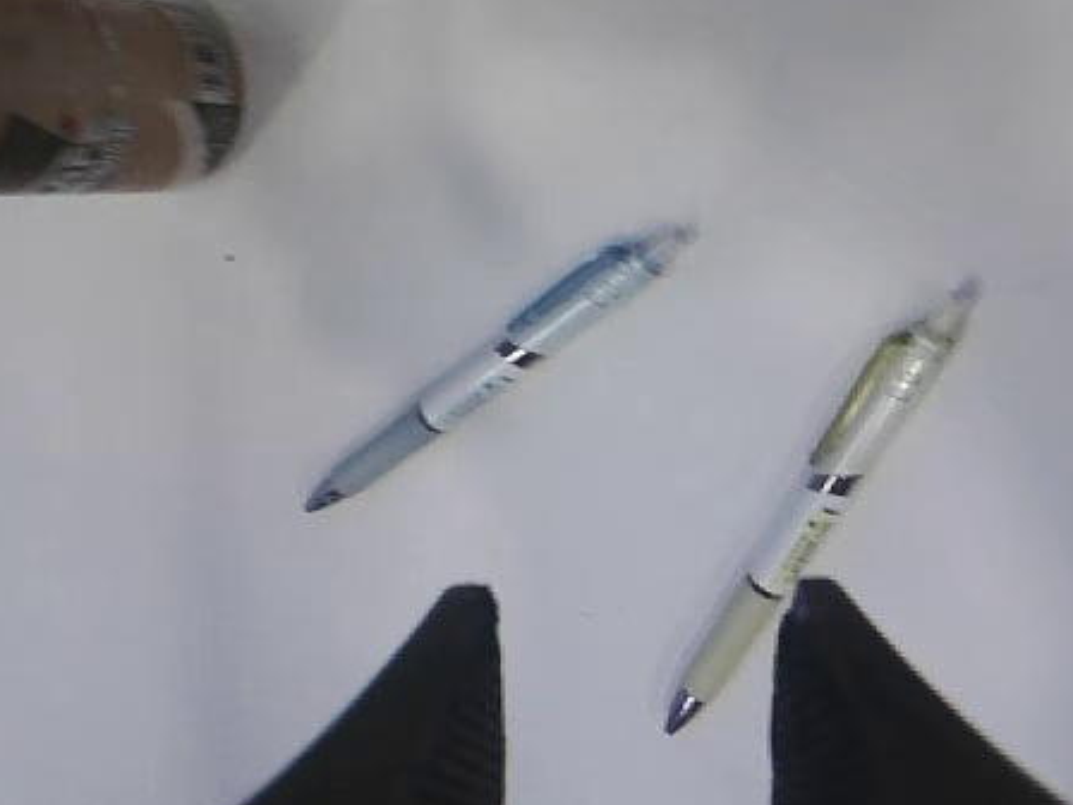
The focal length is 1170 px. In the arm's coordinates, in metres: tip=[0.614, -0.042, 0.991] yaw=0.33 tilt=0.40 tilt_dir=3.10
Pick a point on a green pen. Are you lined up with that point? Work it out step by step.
Green pen: at (822, 504)
Going straight down, the gripper lands at: (905, 261)
Error right in the image ≈ -0.015 m
Error up in the image ≈ -0.063 m
Image right, in the arm's axes = (cos(yaw), sin(yaw)) = (cos(0.33), sin(0.33)) = (0.946, 0.324)
Image up, in the arm's axes = (-sin(yaw), cos(yaw)) = (-0.324, 0.946)
Move = error right * image right + error up * image up = -0.015 * (0.946, 0.324) + (-0.063) * (-0.324, 0.946) = (0.006, -0.064) m
Goal = tip + move = (0.614, -0.042) + (0.006, -0.064) = (0.620, -0.106) m
Length of the move = sqrt(0.006^2 + (-0.064)^2) = 0.064 m
Lined up (within 0.02 m)? 0.064 >= 0.02, so no
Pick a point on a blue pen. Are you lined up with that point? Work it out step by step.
Blue pen: at (499, 370)
Going straight down, the gripper lands at: (905, 261)
Error right in the image ≈ -0.111 m
Error up in the image ≈ -0.038 m
Image right, in the arm's axes = (cos(yaw), sin(yaw)) = (cos(0.33), sin(0.33)) = (0.946, 0.324)
Image up, in the arm's axes = (-sin(yaw), cos(yaw)) = (-0.324, 0.946)
Move = error right * image right + error up * image up = -0.111 * (0.946, 0.324) + (-0.038) * (-0.324, 0.946) = (-0.093, -0.072) m
Goal = tip + move = (0.614, -0.042) + (-0.093, -0.072) = (0.521, -0.114) m
Length of the move = sqrt((-0.093)^2 + (-0.072)^2) = 0.118 m
Lined up (within 0.02 m)? 0.118 >= 0.02, so no
